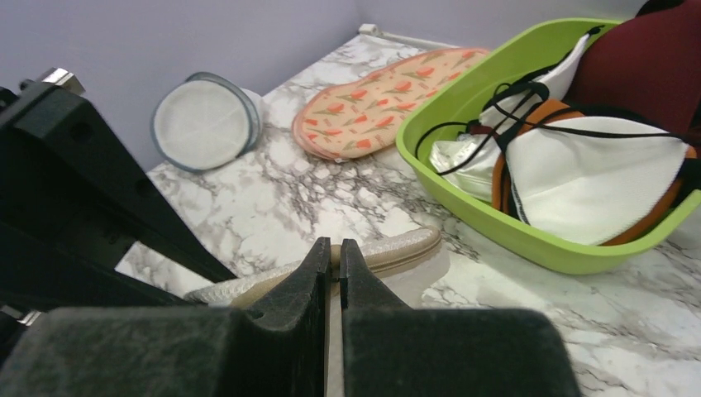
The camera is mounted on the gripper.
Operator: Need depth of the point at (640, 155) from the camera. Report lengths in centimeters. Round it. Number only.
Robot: 29
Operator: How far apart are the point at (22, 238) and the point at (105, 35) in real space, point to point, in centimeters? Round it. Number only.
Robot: 60
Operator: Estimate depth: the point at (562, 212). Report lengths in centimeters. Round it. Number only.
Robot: 34
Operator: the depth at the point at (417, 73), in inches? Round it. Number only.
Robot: 23
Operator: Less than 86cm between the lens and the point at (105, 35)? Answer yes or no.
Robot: Yes
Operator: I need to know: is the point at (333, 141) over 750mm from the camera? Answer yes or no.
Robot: No
